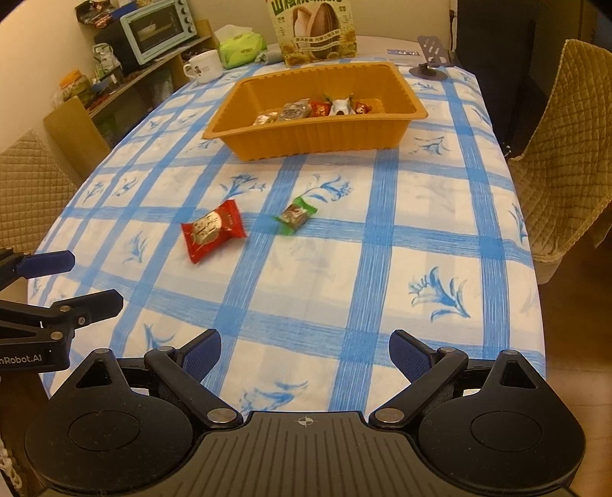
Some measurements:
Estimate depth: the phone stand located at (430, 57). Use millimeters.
~433 mm
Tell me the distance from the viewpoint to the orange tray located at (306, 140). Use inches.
~13.2 in
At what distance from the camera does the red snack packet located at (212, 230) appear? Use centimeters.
~27.7 cm
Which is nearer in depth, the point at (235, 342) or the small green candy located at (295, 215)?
The point at (235, 342)
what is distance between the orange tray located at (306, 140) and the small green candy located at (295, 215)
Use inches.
~4.6 in
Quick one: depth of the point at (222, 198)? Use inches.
~13.4 in
